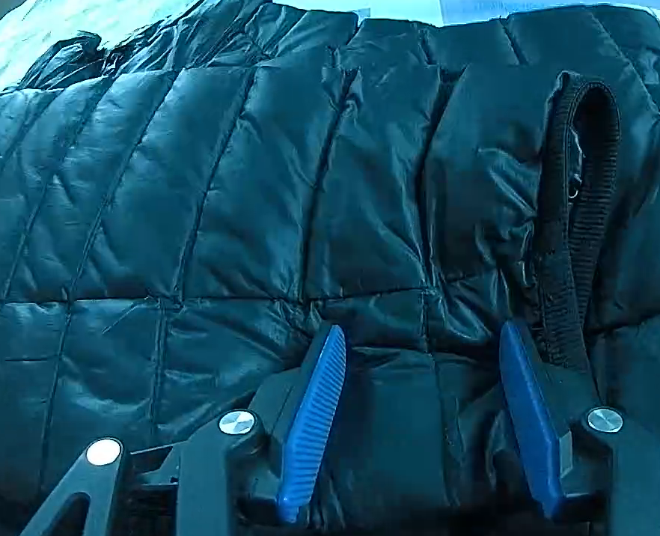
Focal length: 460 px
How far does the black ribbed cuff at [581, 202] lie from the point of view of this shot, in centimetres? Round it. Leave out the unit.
12
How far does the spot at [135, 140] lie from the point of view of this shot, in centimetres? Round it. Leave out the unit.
16
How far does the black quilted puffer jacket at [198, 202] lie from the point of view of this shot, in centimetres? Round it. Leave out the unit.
15
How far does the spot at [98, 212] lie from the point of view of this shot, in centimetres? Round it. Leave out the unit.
15
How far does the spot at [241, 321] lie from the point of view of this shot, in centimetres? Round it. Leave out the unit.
13
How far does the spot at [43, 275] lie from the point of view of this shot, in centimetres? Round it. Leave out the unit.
15
